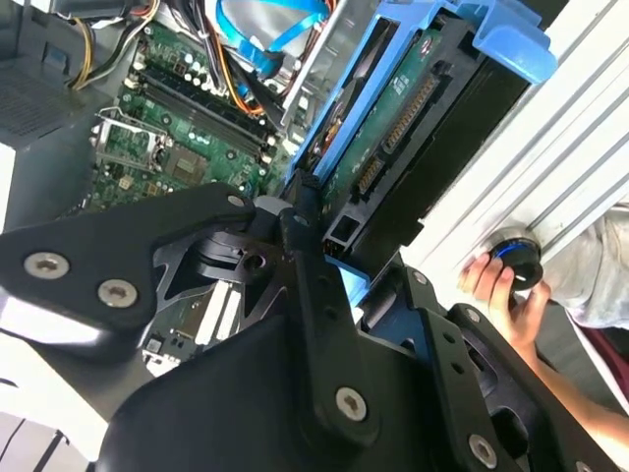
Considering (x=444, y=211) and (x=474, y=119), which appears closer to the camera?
(x=474, y=119)

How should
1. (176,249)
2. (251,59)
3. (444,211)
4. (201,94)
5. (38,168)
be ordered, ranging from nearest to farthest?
(176,249) < (251,59) < (38,168) < (201,94) < (444,211)

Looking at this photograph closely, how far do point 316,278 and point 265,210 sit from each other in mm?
39

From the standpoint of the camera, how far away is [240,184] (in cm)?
44.0

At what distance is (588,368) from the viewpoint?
1.838 metres

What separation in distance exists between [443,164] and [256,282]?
6.2 centimetres

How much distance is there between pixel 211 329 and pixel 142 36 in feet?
1.011

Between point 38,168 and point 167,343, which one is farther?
point 167,343

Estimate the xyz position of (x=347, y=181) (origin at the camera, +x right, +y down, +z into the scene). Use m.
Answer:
(0.011, -0.017, 0.125)

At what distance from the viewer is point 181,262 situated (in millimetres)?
102

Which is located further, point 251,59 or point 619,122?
point 619,122

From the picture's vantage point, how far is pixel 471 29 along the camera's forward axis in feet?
0.322

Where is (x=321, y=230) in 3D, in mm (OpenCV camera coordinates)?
(3, -1, 127)

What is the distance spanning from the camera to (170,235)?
86mm

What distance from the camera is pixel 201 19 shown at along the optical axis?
302mm

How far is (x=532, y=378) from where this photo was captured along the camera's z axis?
0.324ft

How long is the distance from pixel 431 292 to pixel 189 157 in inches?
14.41

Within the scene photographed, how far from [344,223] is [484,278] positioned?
1.288ft

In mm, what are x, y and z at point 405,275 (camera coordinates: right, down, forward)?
(30, 13, 124)

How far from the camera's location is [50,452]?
1210 millimetres

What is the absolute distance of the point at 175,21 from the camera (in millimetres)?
359

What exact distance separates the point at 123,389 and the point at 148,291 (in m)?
0.017

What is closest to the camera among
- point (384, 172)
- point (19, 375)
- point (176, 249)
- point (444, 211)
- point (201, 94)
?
point (19, 375)
